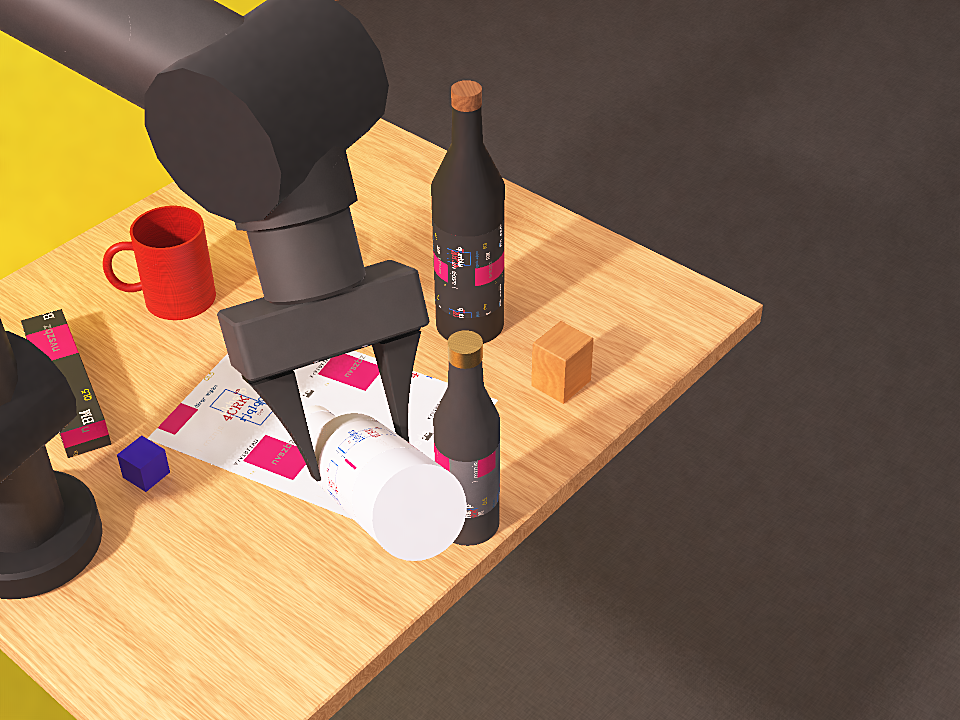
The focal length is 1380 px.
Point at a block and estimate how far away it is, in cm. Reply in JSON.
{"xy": [143, 463], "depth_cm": 133.8}
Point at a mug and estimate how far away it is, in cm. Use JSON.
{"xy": [169, 270], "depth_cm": 149.9}
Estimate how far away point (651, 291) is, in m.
1.58
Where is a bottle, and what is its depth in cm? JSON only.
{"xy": [470, 438], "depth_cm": 120.7}
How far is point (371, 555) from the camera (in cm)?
129.4
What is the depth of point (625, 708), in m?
2.19
